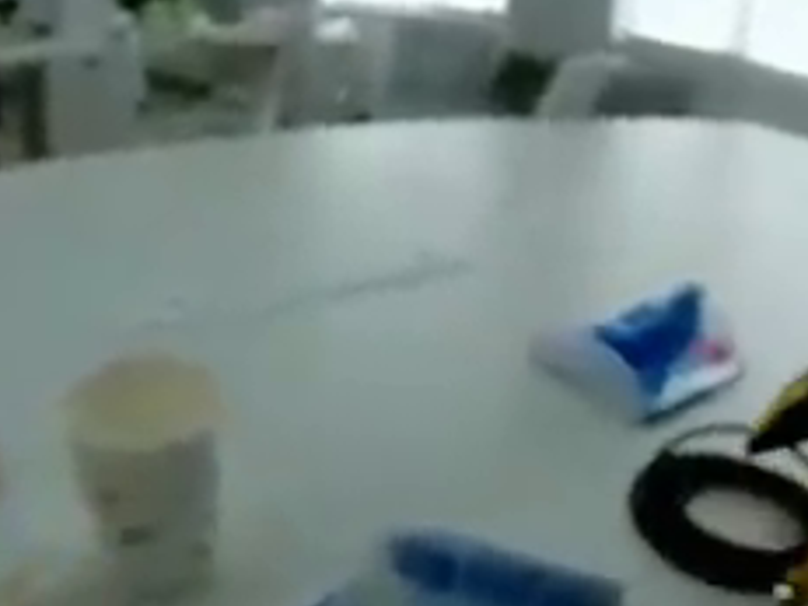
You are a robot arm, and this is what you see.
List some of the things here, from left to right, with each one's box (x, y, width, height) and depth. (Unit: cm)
paper cup: [66, 354, 154, 245], 27.1 cm
blue and white packet: [532, 284, 213, 140], 49.7 cm
office chair: [532, 53, 94, 70], 151.5 cm

